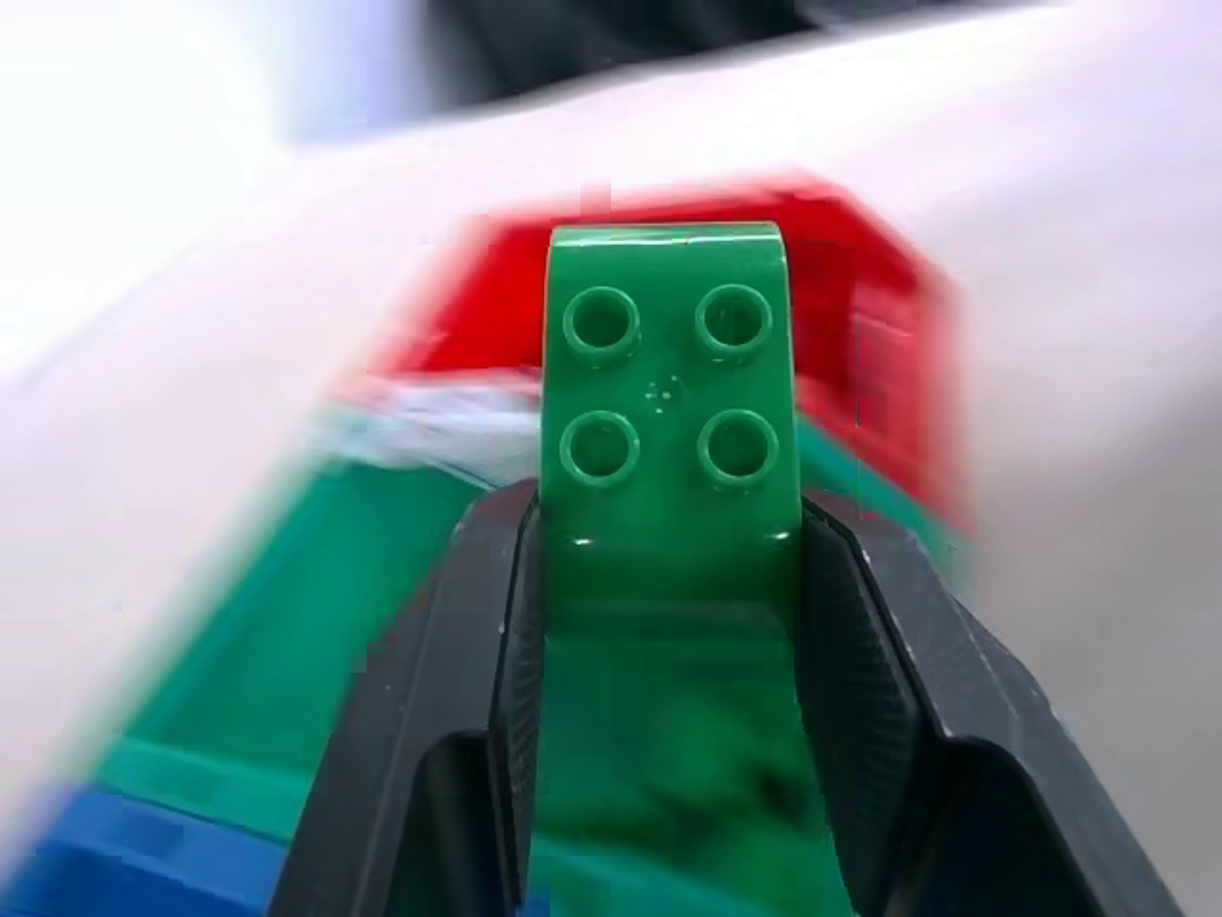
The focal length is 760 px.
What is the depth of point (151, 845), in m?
0.15
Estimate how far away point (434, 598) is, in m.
0.07
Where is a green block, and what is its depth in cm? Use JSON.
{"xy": [669, 482], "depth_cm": 8.7}
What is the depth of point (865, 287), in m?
0.27
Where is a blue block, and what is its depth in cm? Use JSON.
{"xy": [117, 858], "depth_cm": 15.2}
